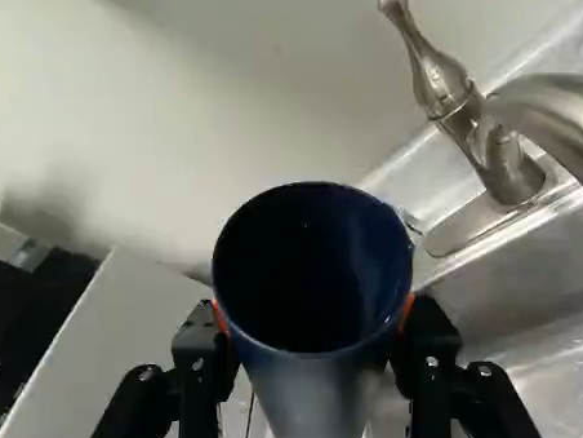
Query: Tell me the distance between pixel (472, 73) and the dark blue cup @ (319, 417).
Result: 41.2 centimeters
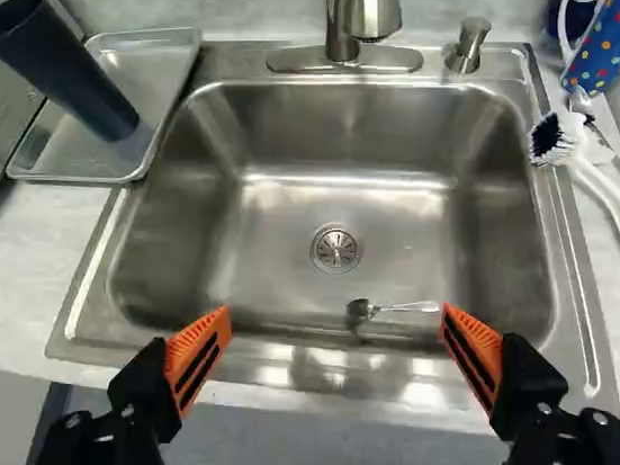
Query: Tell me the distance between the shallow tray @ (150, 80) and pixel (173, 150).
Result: 15.4 centimeters
